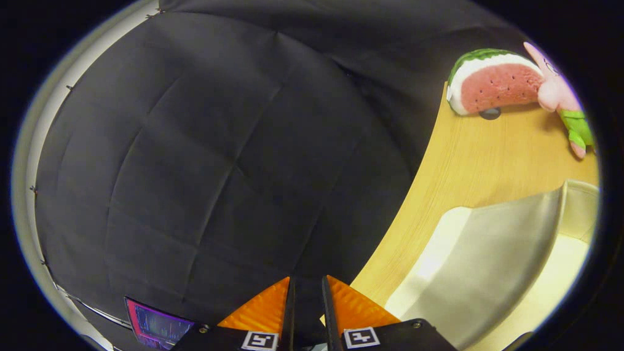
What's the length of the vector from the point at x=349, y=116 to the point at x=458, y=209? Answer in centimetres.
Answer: 59.7
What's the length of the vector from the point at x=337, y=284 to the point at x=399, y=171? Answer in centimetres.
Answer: 88.0
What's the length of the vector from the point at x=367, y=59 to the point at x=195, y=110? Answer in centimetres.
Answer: 61.3
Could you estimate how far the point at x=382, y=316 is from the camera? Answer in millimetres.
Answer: 73
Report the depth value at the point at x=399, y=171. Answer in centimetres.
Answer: 89.5
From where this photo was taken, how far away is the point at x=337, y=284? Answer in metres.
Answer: 0.118
